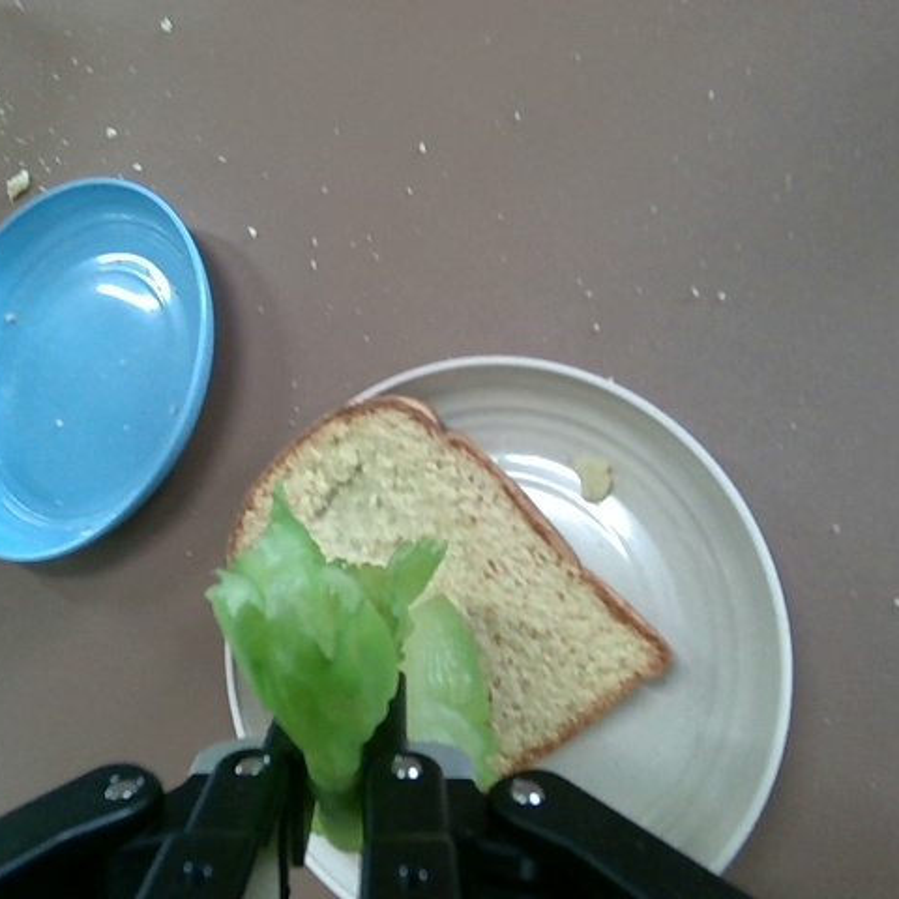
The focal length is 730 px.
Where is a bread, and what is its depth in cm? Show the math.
Location: (379, 478)
Edge pixels: (288, 447), (609, 707)
Apparent size = sqrt((609 - 288)^2 + (707 - 447)^2) = 413 px
True size: about 14.4 cm
Distance from the camera = focal length * true size / apparent size = 730 * 14.4 / 413 = 25.5 cm
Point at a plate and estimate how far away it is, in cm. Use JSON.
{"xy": [66, 375], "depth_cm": 39.1}
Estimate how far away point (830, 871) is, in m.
0.214
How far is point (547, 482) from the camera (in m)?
0.268
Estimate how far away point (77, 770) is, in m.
0.339
